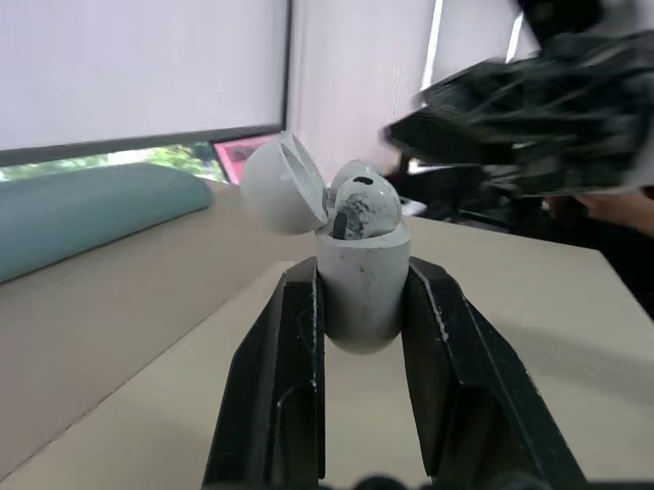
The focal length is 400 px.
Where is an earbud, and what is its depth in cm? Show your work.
Pixel: (366, 208)
Edges: (334, 206), (400, 206)
Size in pixels = 400 − 334 = 66 px
True size ≈ 1.3 cm
Depth = focal length × true size ÷ size in pixels = 400 × 1.3 ÷ 66 = 7.9 cm
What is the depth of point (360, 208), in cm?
8.0
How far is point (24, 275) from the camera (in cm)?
36.7
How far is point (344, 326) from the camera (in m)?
0.08
